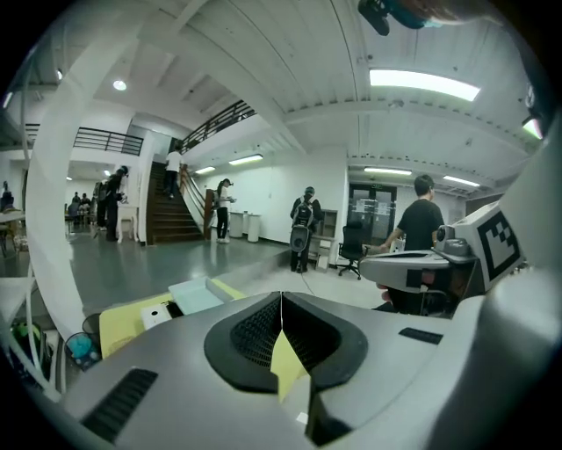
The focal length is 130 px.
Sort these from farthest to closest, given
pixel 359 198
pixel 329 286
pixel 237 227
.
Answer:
pixel 359 198 > pixel 237 227 > pixel 329 286

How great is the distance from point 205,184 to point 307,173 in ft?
14.073

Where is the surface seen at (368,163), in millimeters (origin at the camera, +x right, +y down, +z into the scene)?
(2340, -1659, 2948)

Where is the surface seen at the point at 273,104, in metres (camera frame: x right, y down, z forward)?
(-0.099, -1.904, 1.632)

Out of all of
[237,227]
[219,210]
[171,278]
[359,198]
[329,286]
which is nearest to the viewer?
[171,278]

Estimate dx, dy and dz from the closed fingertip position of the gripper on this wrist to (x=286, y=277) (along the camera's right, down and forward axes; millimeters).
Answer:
(115, 865, 2196)

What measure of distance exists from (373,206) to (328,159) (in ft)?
9.573

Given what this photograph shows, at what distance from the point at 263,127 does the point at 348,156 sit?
239.1 centimetres

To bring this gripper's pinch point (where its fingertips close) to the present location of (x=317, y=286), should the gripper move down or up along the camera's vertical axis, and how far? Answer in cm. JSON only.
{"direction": "down", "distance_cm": 95.5}

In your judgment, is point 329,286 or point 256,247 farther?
point 256,247

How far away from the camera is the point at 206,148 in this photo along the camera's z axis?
3116 mm

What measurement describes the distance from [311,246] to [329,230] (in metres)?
0.529

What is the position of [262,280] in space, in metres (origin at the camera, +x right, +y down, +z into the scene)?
(-0.295, 0.904, 2.105)

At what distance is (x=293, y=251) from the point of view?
2611 millimetres

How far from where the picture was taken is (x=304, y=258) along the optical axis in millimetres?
2534

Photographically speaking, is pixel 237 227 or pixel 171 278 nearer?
pixel 171 278

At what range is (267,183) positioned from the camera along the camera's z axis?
3593mm

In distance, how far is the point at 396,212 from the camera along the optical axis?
12.859ft

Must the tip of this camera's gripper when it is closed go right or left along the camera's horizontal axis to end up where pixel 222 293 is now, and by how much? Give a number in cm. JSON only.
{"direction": "left", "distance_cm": 22.7}

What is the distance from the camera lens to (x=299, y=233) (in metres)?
2.322

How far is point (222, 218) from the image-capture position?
2932 mm

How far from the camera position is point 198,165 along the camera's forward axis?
14.081ft

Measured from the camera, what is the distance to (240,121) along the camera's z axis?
2396 millimetres

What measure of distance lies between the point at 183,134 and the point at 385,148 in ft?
27.776

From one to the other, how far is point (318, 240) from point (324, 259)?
42.8cm

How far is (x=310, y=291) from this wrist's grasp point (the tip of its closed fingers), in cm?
208.8

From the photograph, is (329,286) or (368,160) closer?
(329,286)
